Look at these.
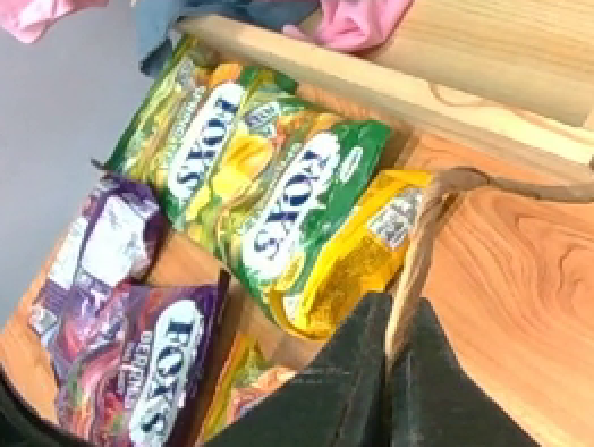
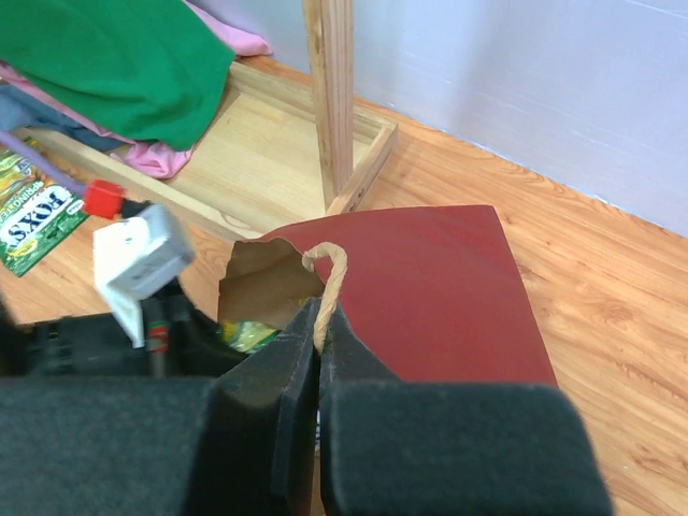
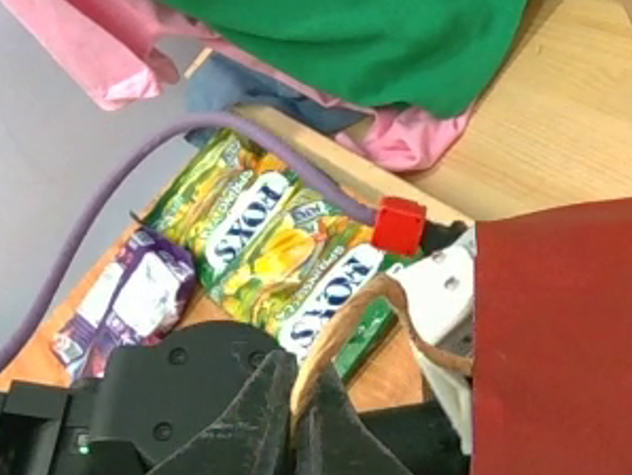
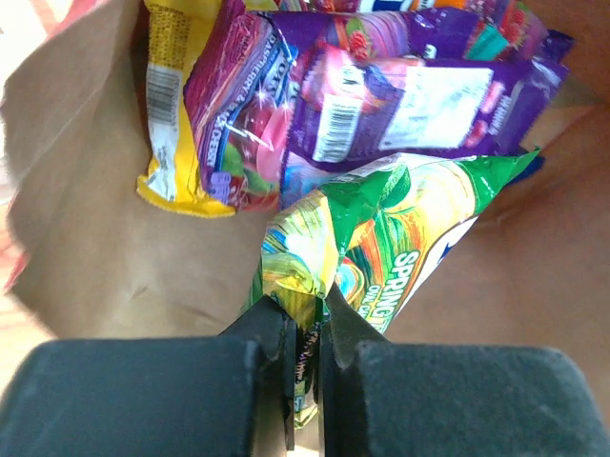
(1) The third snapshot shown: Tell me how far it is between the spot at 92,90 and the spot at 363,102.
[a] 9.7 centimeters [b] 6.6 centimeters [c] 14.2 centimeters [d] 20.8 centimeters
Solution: d
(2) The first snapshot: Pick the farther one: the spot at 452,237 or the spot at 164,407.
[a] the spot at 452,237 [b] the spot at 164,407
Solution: b
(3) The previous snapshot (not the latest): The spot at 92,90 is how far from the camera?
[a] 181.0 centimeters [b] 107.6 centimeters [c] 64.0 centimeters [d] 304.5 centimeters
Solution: c
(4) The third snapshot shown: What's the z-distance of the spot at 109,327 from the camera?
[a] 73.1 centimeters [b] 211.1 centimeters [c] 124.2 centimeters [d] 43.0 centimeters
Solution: a
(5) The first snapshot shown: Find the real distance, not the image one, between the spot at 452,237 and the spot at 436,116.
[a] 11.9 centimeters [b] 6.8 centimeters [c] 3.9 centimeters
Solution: b
